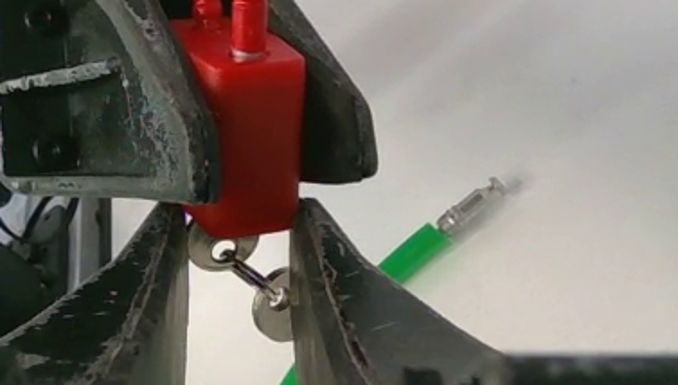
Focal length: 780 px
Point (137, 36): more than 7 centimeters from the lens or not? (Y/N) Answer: Y.
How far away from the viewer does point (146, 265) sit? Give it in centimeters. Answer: I'd estimate 10.5 centimeters.
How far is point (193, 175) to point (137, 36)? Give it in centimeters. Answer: It comes to 2.8 centimeters.
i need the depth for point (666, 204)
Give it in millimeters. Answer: Close to 311 millimeters.
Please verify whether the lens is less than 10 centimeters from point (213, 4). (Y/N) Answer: N.
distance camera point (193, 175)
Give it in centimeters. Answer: Point (193, 175) sits about 11.2 centimeters away.
